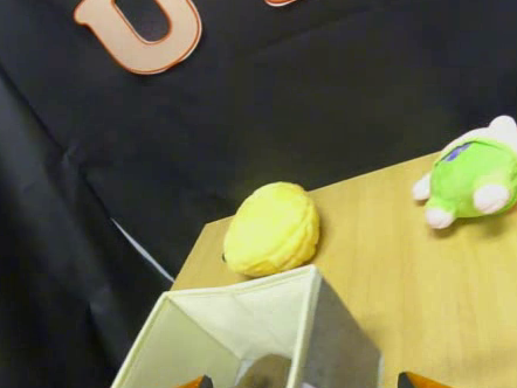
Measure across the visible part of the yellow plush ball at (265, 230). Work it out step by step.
Actual span: about 15.3 cm
Endpoints: (222, 241), (319, 217)
Apparent span = sqrt((319 - 222)^2 + (241 - 217)^2) = 100 px
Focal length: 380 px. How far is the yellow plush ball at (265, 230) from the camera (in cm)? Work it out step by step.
Depth = focal length * actual span / apparent span = 380 * 15.3 / 100 = 58.1 cm
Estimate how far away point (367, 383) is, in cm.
33.4
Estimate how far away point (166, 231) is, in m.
1.090
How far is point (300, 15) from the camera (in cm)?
61.5
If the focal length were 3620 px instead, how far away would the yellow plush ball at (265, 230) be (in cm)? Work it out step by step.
Depth = focal length * actual span / apparent span = 3620 * 15.3 / 100 = 553.9 cm
